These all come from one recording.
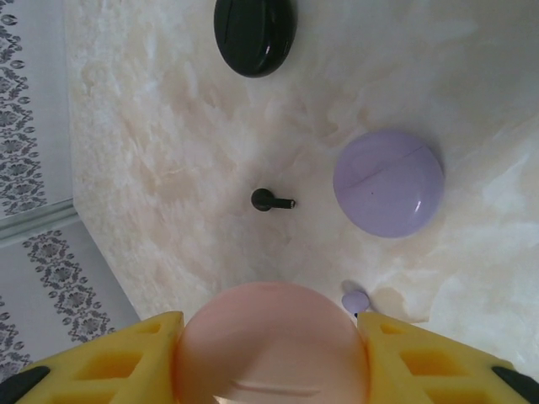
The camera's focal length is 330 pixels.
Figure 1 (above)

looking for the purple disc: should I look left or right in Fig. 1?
Right
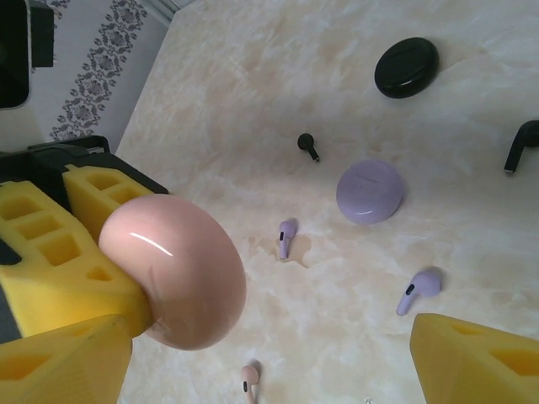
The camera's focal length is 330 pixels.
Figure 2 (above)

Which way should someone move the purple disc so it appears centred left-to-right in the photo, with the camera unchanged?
Left
